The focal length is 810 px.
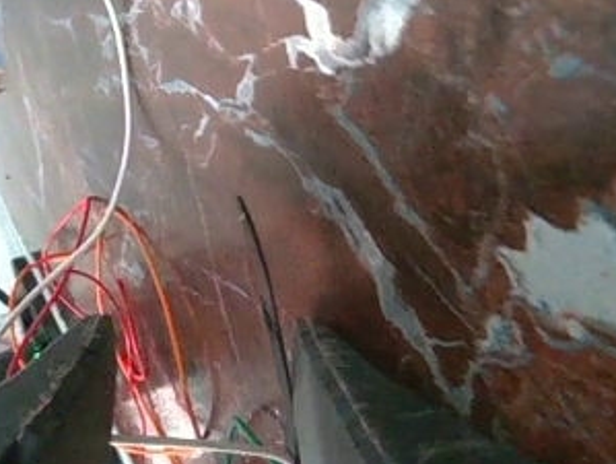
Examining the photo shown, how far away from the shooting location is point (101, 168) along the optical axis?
266 millimetres

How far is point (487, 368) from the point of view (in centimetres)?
10.8

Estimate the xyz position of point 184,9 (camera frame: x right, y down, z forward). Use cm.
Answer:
(-2.5, -4.4, 15.9)

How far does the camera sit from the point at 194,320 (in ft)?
0.736

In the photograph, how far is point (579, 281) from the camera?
0.088 meters

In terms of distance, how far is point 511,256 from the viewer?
97 millimetres

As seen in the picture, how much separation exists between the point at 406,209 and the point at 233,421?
0.125 metres

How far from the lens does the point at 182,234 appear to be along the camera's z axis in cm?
20.9

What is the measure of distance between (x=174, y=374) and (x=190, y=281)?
6.1 cm

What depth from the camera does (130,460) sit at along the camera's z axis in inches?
16.00

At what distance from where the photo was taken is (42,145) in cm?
35.7

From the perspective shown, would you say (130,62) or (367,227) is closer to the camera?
(367,227)

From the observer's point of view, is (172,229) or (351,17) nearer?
(351,17)

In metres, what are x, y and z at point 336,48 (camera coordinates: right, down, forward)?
(0.004, -0.026, 0.115)

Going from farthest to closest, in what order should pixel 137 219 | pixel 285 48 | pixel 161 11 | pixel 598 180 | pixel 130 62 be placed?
pixel 137 219, pixel 130 62, pixel 161 11, pixel 285 48, pixel 598 180

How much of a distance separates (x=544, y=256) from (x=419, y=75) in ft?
0.087

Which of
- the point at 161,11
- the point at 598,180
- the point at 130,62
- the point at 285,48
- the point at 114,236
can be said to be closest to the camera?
the point at 598,180

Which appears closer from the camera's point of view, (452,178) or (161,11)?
(452,178)

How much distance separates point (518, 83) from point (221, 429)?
0.173 metres

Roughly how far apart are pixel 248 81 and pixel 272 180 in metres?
0.018

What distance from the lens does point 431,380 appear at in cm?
12.2

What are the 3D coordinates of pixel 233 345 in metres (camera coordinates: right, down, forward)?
(-0.018, 0.028, 0.198)

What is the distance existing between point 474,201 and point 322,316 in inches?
2.14
